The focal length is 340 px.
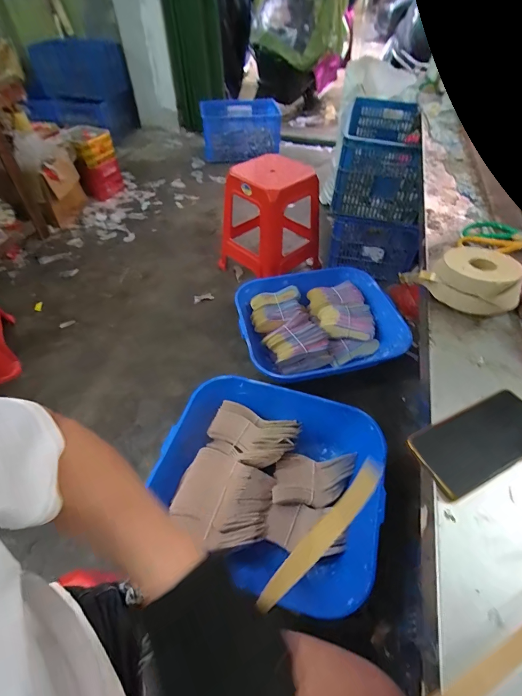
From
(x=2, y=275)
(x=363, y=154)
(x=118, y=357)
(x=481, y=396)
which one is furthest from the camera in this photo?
(x=2, y=275)

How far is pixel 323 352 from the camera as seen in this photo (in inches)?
51.24

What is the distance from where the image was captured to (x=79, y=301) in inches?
61.61

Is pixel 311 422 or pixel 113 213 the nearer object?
pixel 311 422

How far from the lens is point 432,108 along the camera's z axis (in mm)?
1198

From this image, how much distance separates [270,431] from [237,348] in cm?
58.6

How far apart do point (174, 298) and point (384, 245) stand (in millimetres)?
1024

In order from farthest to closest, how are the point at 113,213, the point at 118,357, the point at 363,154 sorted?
the point at 113,213 → the point at 118,357 → the point at 363,154

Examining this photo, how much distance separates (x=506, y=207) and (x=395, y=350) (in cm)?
66.5

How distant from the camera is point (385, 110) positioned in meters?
1.572

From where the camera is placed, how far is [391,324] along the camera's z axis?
1.357 m

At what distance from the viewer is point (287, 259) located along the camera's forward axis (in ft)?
5.205

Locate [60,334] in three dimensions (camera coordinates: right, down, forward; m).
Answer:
(-0.859, -0.058, 1.448)

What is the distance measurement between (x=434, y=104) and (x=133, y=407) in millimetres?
1622

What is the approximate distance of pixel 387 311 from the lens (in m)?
1.389

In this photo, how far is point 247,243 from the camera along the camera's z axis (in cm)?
185.2

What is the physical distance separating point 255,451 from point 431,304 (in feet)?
2.117

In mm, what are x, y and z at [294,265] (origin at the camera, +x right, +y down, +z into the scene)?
(159, -394, 1620)

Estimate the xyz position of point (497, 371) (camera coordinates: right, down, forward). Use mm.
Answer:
(313, 31, 447)

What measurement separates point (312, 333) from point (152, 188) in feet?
5.551

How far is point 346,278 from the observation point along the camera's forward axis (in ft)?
4.937

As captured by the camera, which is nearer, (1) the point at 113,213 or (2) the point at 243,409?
(2) the point at 243,409
